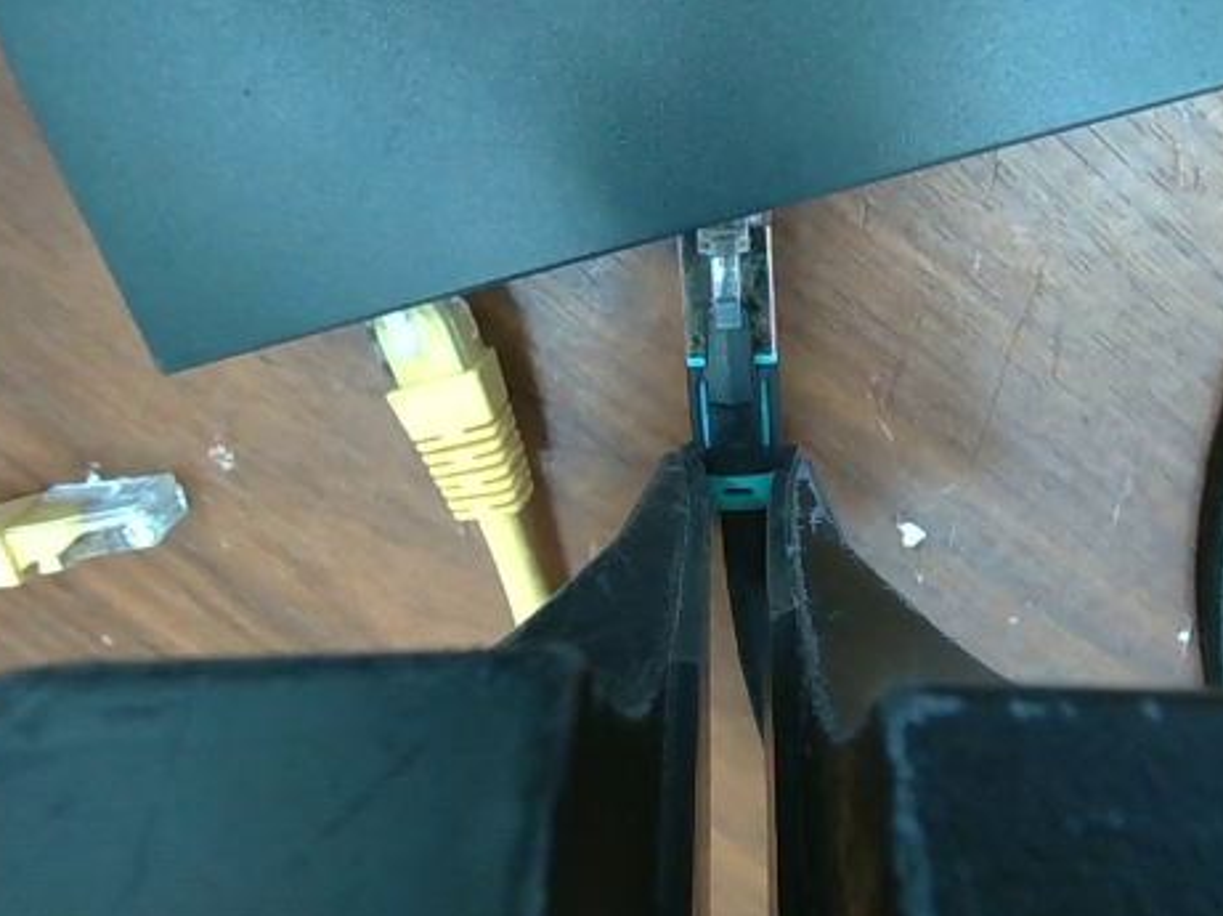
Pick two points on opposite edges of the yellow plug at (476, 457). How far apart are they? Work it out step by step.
Real span ≈ 1.3 cm
Opposite edges: (434, 478), (519, 436)
Span in pixels = sqrt((519 - 434)^2 + (478 - 436)^2) = 95 px
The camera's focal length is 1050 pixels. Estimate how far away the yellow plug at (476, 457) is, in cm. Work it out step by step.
Depth = focal length * real span / span in pixels = 1050 * 1.3 / 95 = 14.4 cm
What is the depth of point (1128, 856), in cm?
3.0
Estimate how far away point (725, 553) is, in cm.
13.8
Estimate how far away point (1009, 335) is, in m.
0.15
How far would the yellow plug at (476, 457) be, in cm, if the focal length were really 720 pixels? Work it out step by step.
Depth = focal length * real span / span in pixels = 720 * 1.3 / 95 = 9.9 cm
